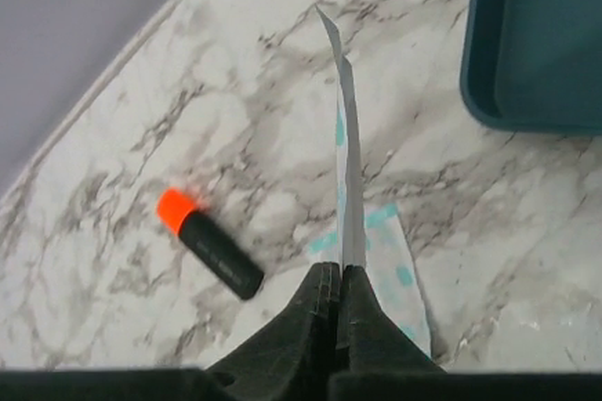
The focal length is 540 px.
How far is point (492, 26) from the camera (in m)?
0.248
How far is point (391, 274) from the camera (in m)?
0.290
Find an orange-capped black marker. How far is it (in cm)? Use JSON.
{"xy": [191, 226], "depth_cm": 36.8}
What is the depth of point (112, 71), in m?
0.466
